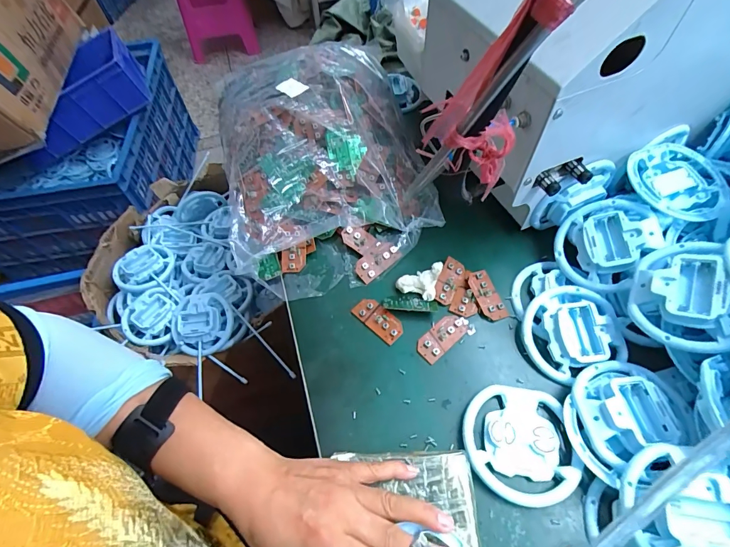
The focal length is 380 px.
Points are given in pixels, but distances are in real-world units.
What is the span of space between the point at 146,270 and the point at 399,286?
0.492 m

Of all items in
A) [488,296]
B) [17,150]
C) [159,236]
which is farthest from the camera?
[17,150]

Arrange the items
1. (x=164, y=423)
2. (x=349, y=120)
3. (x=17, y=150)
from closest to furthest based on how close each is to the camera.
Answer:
(x=164, y=423) < (x=349, y=120) < (x=17, y=150)

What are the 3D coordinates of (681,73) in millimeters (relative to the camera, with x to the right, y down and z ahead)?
(304, -192, 364)

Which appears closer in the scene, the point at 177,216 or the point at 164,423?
the point at 164,423

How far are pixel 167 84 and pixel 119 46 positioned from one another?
28.0 centimetres

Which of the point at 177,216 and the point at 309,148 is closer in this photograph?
the point at 309,148

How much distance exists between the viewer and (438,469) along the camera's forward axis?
32.9 cm

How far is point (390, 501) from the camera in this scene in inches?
11.28

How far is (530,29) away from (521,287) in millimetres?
302

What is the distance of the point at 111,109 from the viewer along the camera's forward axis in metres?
1.145

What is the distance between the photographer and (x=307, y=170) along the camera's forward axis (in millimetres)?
490

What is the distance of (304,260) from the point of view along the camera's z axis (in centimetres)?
47.4

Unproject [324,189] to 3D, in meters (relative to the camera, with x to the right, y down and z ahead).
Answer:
(-0.052, -0.110, 0.494)

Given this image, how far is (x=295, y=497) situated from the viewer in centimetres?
27.8

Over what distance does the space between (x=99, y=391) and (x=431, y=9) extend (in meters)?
0.496

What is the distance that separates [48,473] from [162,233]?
65.0 cm

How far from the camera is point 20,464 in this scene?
0.168 metres

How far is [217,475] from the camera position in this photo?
0.941 feet

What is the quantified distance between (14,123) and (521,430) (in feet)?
4.122

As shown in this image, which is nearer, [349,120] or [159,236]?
[349,120]

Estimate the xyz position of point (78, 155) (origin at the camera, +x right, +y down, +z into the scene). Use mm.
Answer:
(-940, -389, 1250)

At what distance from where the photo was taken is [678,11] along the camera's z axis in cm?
29.0
